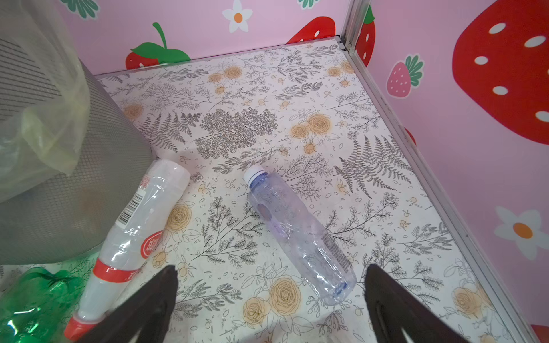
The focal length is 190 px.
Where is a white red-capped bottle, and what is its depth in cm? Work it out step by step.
Pixel: (134, 236)
Opposite edges: (105, 240), (142, 263)
Size in pixels = √((142 - 105)² + (263 - 240)²) = 44 px
Actual size ≈ 4.9 cm
Distance = focal length × actual size / size in pixels = 190 × 4.9 / 44 = 21.2 cm
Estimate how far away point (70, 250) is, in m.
0.233
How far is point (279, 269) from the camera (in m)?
0.255
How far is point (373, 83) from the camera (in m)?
0.462
